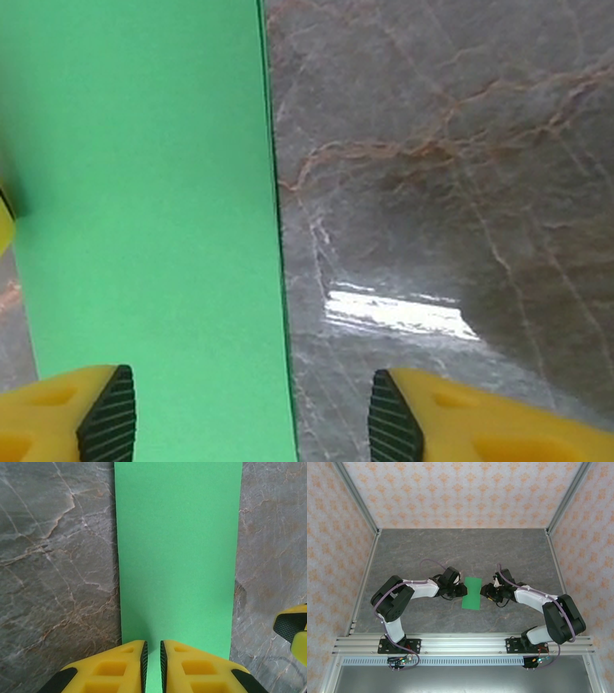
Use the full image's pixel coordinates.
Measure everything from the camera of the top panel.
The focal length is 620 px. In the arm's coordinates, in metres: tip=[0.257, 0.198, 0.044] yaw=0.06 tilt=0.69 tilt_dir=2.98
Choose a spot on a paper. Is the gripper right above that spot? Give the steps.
Paper: at (118, 101)
Going straight down, the gripper lands at: (353, 311)
Error right in the picture ≈ -0.061 m
Error up in the picture ≈ 0.032 m
Picture right, in the arm's axes = (cos(yaw), sin(yaw)) = (cos(0.06), sin(0.06)) = (0.998, 0.060)
Picture up, in the arm's axes = (-sin(yaw), cos(yaw)) = (-0.060, 0.998)
Move = error right × picture right + error up × picture up = -0.061 × (0.998, 0.060) + 0.032 × (-0.060, 0.998) = (-0.063, 0.028) m
New position = tip + move = (0.257, 0.198) + (-0.063, 0.028) = (0.194, 0.226) m
Length of the move = √((-0.063)² + 0.028²) = 0.069 m
Lined up (within 0.02 m)? 0.069 ≥ 0.02, so no
